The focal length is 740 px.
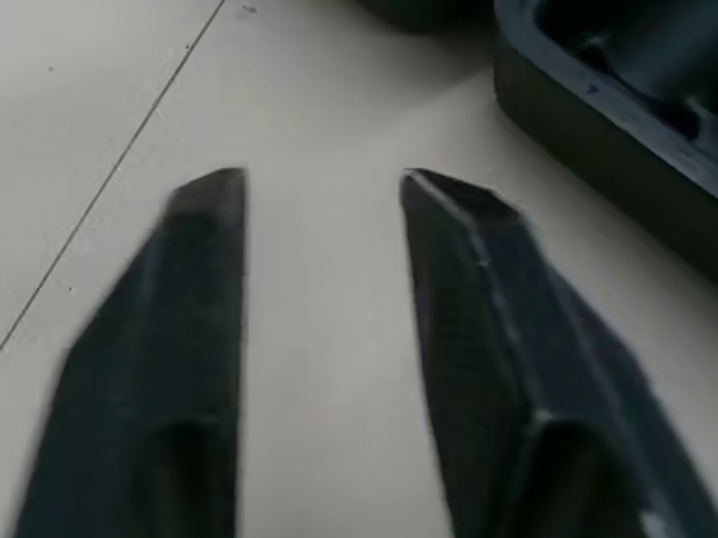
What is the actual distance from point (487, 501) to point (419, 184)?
0.129ft

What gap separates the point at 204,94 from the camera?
178 millimetres

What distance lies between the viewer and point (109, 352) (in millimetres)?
62

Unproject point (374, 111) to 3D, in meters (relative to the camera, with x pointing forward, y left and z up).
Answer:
(0.161, -0.003, 0.035)

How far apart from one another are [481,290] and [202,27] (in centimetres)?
14.5

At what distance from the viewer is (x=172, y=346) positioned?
0.061m

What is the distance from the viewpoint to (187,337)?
0.204 feet

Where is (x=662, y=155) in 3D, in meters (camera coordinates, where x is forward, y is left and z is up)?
(0.128, -0.052, 0.020)

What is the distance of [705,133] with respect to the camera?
0.144 meters

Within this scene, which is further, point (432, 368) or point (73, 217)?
point (73, 217)

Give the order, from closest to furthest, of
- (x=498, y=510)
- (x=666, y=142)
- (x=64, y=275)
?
(x=498, y=510), (x=666, y=142), (x=64, y=275)

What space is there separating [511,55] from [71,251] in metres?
0.108

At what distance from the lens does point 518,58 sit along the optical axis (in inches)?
5.38

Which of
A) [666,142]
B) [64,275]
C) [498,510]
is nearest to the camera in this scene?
[498,510]

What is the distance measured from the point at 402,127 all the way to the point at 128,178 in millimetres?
68

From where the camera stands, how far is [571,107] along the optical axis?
0.446ft

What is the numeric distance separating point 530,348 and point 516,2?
3.82 inches

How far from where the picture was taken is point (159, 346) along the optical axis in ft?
0.201

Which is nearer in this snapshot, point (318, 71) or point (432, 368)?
point (432, 368)

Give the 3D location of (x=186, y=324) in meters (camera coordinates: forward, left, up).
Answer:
(0.063, 0.015, -0.005)

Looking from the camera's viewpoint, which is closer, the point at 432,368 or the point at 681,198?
the point at 432,368

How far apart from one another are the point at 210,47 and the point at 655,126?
0.109 metres

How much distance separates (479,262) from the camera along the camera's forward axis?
70 mm
